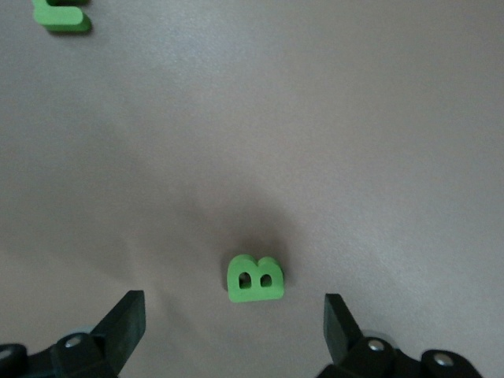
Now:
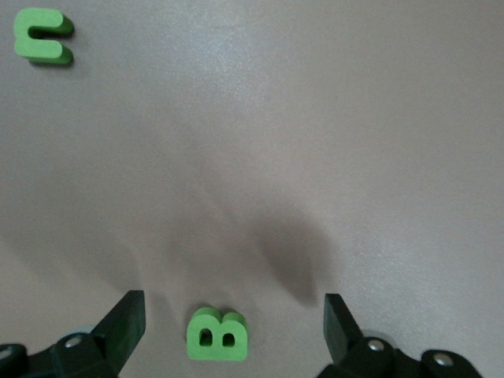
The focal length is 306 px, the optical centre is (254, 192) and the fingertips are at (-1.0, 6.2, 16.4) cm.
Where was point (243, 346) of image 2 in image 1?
[280, 285]
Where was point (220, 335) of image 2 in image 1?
[258, 276]
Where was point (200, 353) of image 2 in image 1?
[240, 295]
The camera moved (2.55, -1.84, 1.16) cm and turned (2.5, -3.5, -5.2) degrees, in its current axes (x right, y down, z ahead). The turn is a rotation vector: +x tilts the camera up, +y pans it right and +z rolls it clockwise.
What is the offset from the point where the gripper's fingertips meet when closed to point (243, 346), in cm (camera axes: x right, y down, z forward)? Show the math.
Match in image 1: (280, 285)
Lens distortion: small
With the camera's turn undone = (280, 285) rotated by (-2.5, 3.5, 5.2) degrees = (290, 303)
Shift in x = 290 - 243 = 47 px
Pixels from centre = 290 - 254 = 36 px
Depth = (focal length * move right - pixels from centre * move ahead) / shift = (306 * 2.55 - 36 * 1.16) / 47 = (780.3 - 41.76) / 47 = 738.54 / 47 = 15.7 cm
Right of the camera = (x - centre x) * depth / focal length = (243 - 254) * 15.7 / 306 = -0.6 cm
Down from the camera = (y - centre y) * depth / focal length = (346 - 192) * 15.7 / 306 = 7.9 cm
Offset = (right, down, depth) - fingertips = (-0.6, 7.9, 15.7) - (-1.0, 6.2, 16.4) = (0.4, 1.7, -0.7) cm
Is that point where the fingertips would close? maybe
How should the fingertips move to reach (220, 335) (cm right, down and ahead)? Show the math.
Match in image 1: (258, 276)
Lens distortion: small
With the camera's turn undone = (258, 276) rotated by (-2.5, 3.5, 5.2) degrees = (269, 292)
Shift in x = 269 - 220 = 49 px
Pixels from centre = 269 - 254 = 15 px
Depth = (focal length * move right - pixels from centre * move ahead) / shift = (306 * 2.55 - 15 * 1.16) / 49 = (780.3 - 17.4) / 49 = 762.9 / 49 = 15.6 cm
Right of the camera = (x - centre x) * depth / focal length = (220 - 254) * 15.6 / 306 = -1.7 cm
Down from the camera = (y - centre y) * depth / focal length = (335 - 192) * 15.6 / 306 = 7.3 cm
Offset = (right, down, depth) - fingertips = (-1.7, 7.3, 15.6) - (-1.0, 6.2, 16.4) = (-0.7, 1.1, -0.8) cm
Is that point where the fingertips would close? maybe
